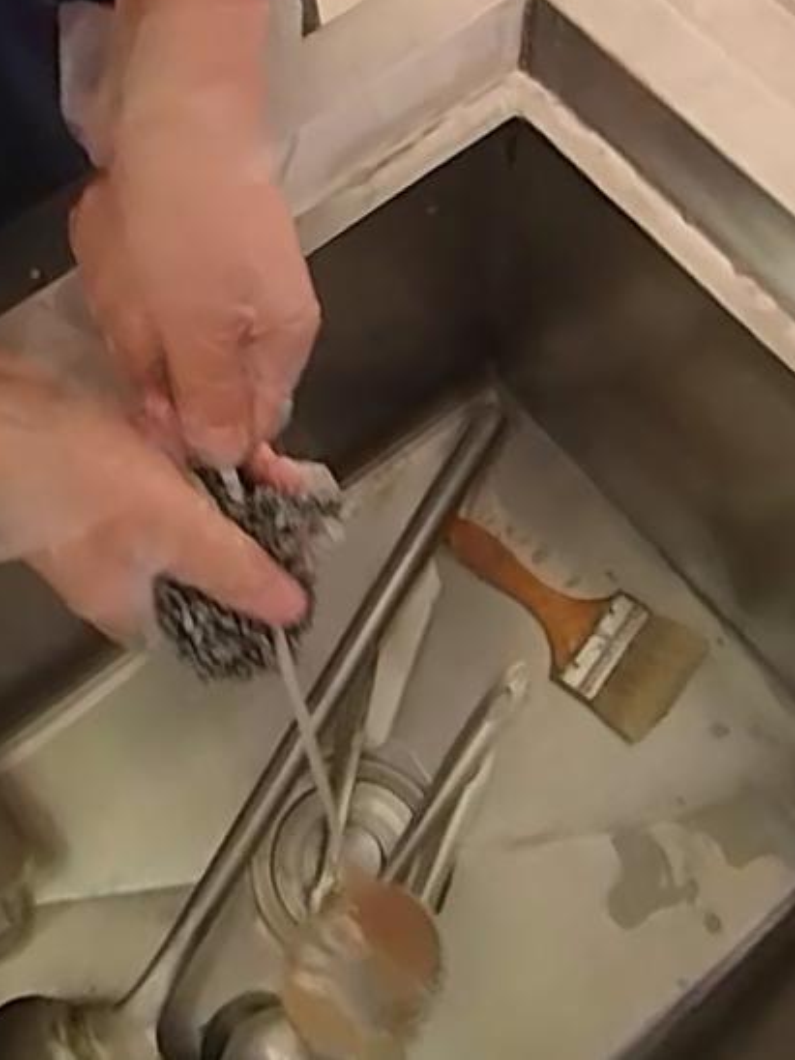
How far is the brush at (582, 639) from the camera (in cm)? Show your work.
Opposite edges: (450, 522), (677, 702)
True size across the view ~ 17.5 cm
Size in the image = sqrt((677 - 450)**2 + (702 - 522)**2) = 290 px
Focal length ~ 1080 px
Depth = focal length * true size / size in the image = 1080 * 17.5 / 290 = 65.2 cm
